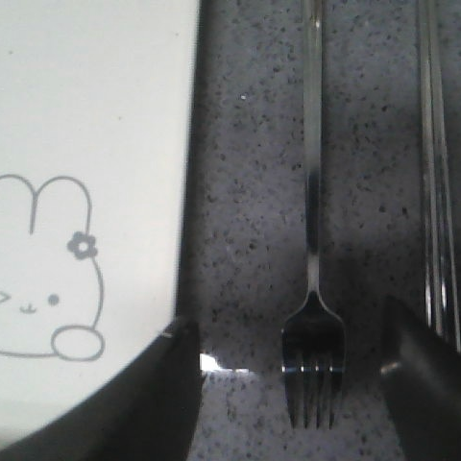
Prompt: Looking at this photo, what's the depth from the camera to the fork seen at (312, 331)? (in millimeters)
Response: 185 mm.

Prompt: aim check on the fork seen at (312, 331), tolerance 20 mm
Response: No.

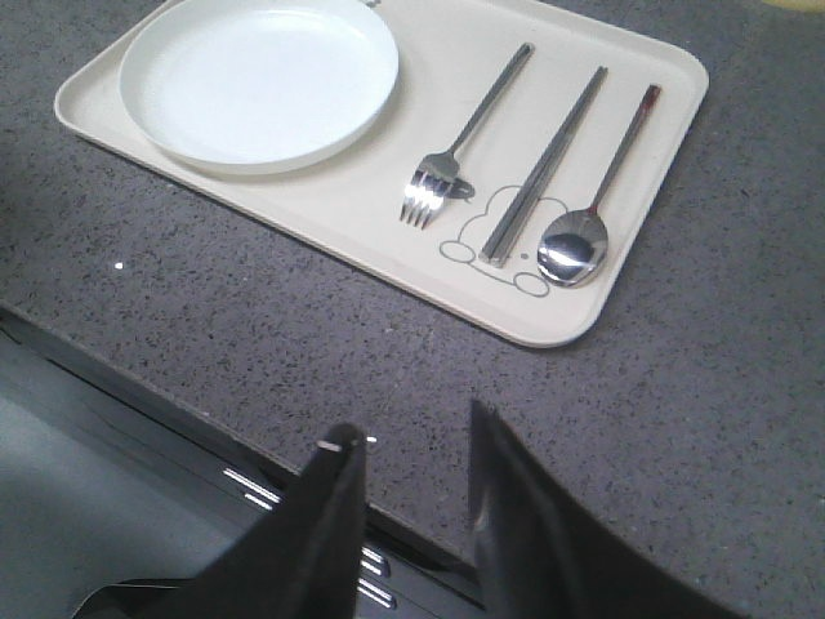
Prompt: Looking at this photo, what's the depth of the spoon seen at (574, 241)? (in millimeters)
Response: 363 mm.

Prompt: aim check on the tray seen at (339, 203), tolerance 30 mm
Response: No.

